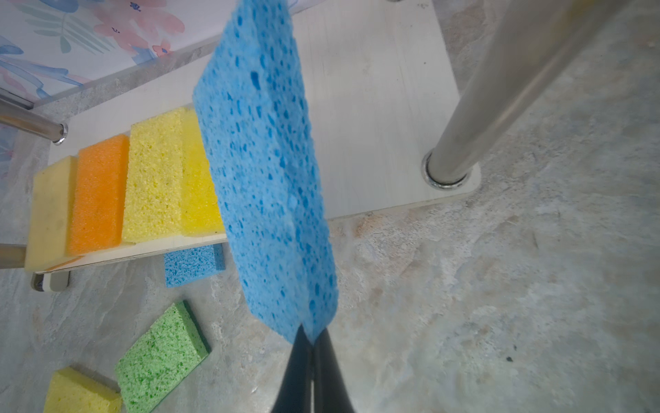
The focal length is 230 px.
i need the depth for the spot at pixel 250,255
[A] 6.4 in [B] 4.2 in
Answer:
B
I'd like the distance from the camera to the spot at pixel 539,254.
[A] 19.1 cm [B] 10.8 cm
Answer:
A
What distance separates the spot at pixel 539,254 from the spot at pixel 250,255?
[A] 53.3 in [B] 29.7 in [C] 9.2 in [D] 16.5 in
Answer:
C
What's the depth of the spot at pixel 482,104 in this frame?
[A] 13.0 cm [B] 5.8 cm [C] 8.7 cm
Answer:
C
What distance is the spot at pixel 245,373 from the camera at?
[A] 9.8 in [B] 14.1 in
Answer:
A
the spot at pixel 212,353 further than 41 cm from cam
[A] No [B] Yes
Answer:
A
